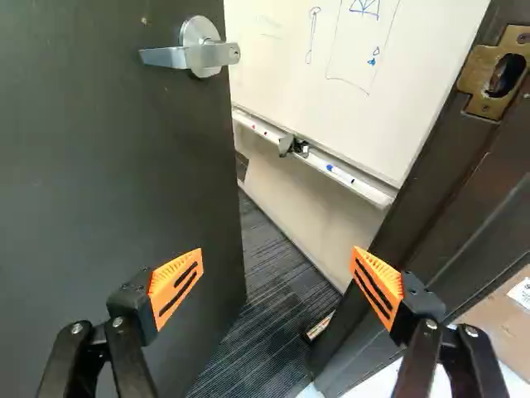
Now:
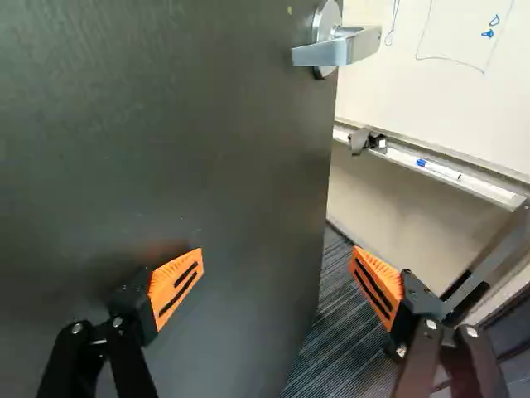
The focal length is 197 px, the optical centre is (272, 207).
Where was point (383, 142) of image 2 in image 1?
[306, 147]
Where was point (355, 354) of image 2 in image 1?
[274, 339]
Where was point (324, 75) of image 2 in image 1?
[201, 76]
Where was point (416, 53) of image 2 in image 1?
[325, 73]
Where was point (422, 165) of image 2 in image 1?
[330, 169]
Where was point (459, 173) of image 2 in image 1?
[353, 178]
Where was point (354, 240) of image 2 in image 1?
[292, 239]
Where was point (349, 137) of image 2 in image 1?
[279, 140]
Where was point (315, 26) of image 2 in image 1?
[180, 35]
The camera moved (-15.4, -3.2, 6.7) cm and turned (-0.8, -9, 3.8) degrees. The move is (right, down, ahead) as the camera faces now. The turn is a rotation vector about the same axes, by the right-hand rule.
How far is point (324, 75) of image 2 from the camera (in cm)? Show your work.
Same point in image 1: (201, 76)
Lens distortion: small
With the camera's turn undone = (201, 76) rotated by (0.8, 9, -3.8) degrees = (226, 82)
Parallax in x = 226 - 324 = -98 px
Pixels from centre = 226 - 272 = -46 px
Depth = (focal length × move right - pixels from centre × move ahead) / parallax = (197 × (-15.4) - (-46) × 6.7) / (-98) = (-3033.8 - (-308.2)) / (-98) = -2725.6 / (-98) = 27.8 cm
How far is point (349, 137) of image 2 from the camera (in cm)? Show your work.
Same point in image 1: (279, 140)
Lens distortion: small
With the camera's turn undone = (279, 140) rotated by (0.8, 9, -3.8) degrees = (306, 134)
Parallax in x = 306 - 349 = -43 px
Pixels from centre = 306 - 272 = 34 px
Depth = (focal length × move right - pixels from centre × move ahead) / parallax = (197 × (-15.4) - 34 × 6.7) / (-43) = (-3033.8 - 227.8) / (-43) = -3261.6 / (-43) = 75.9 cm
